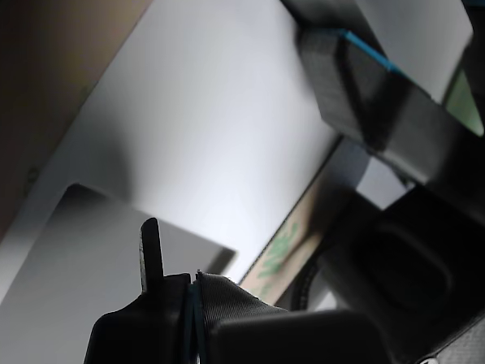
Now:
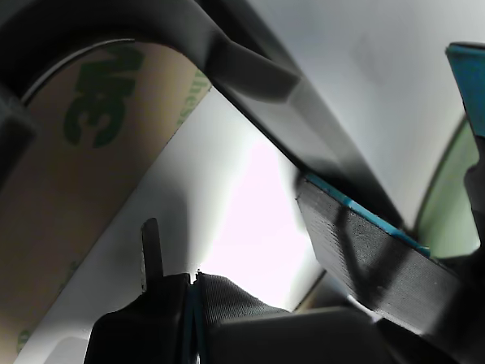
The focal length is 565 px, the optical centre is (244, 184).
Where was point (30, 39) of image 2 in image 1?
out of view
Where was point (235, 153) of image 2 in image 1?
out of view
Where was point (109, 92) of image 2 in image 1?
out of view
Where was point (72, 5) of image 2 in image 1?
out of view
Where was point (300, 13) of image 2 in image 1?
out of view
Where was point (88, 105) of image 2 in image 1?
out of view
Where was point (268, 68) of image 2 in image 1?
out of view
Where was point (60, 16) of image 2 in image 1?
out of view
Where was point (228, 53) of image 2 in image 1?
out of view
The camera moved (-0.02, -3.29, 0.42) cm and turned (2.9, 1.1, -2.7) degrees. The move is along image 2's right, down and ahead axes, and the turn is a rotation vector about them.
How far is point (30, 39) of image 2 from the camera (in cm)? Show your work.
Same point in image 1: out of view, so can't triangulate
Depth by eye ≈ 8.5 cm
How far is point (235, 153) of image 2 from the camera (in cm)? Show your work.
Same point in image 1: out of view, so can't triangulate
Depth by eye ≈ 12.9 cm
